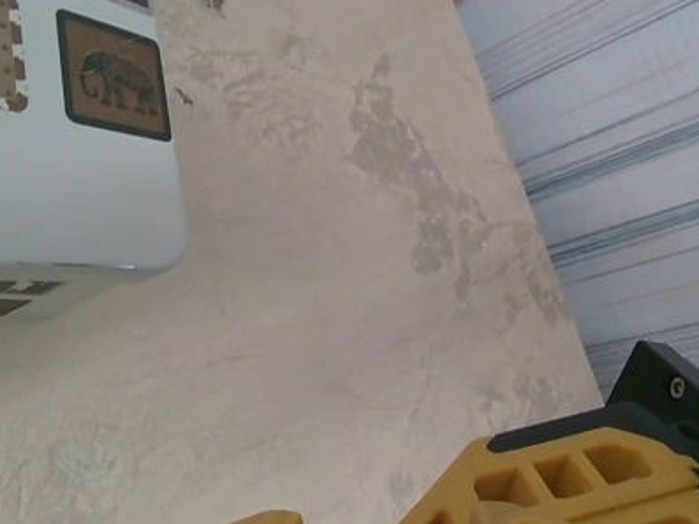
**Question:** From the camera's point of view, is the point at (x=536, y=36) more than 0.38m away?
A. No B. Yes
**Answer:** B

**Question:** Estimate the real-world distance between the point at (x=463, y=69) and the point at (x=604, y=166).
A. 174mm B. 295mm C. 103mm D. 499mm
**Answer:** A

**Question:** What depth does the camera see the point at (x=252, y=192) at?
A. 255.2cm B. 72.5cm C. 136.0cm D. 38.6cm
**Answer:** D

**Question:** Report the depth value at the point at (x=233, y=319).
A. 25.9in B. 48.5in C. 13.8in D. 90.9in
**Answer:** C

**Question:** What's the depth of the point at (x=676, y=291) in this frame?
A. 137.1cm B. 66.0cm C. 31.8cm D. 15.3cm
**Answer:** B

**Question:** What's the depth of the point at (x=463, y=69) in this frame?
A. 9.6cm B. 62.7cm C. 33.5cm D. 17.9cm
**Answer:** B

